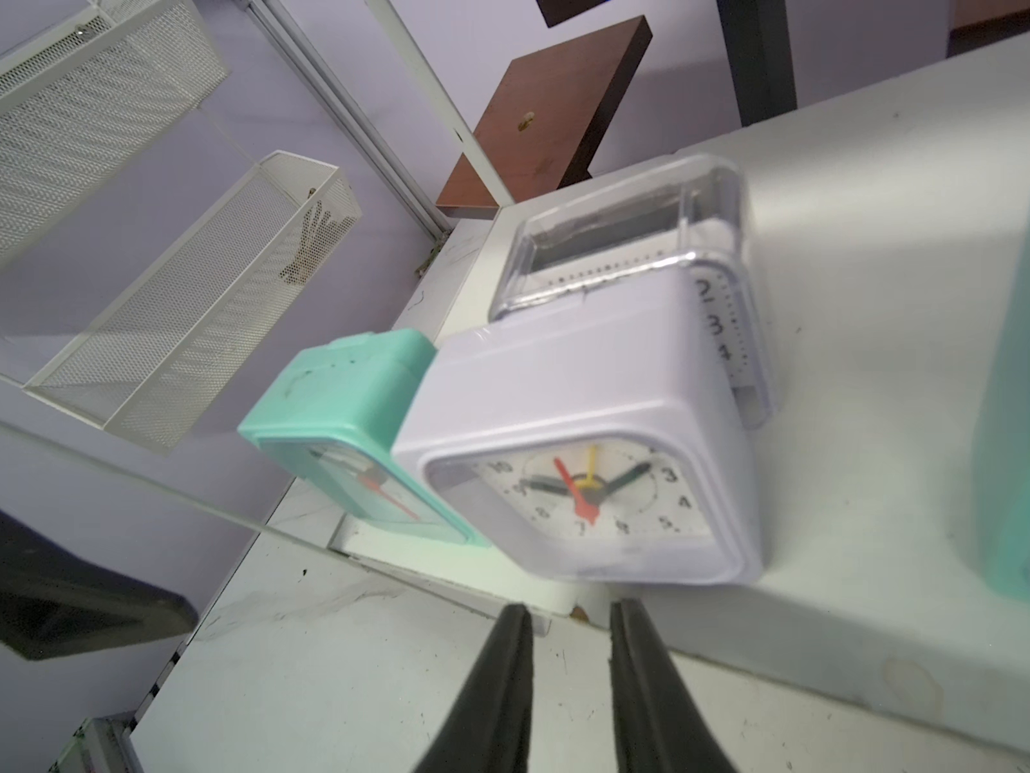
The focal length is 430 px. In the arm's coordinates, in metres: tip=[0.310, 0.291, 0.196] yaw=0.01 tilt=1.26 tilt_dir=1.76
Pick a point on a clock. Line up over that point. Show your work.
Clock: at (571, 430)
Where the gripper would land: (743, 728)
Gap right in the picture ≈ 0.024 m (measured in the arm's xy plane; from this camera angle, the point appears left of the landing spot)
Gap up in the picture ≈ 0.013 m
Picture right, in the arm's axes = (cos(yaw), sin(yaw)) = (cos(0.01), sin(0.01)) = (1.000, 0.010)
Picture up, in the arm's axes = (-sin(yaw), cos(yaw)) = (-0.010, 1.000)
Move = gap right · picture right + gap up · picture up = 0.024 · (1.000, 0.010) + 0.013 · (-0.010, 1.000) = (0.024, 0.013) m
Goal = tip + move = (0.310, 0.291) + (0.024, 0.013) = (0.334, 0.304) m
Length of the move = √(0.024² + 0.013²) = 0.027 m
Lined up already (within 0.02 m)? 0.027 ≥ 0.02, so no
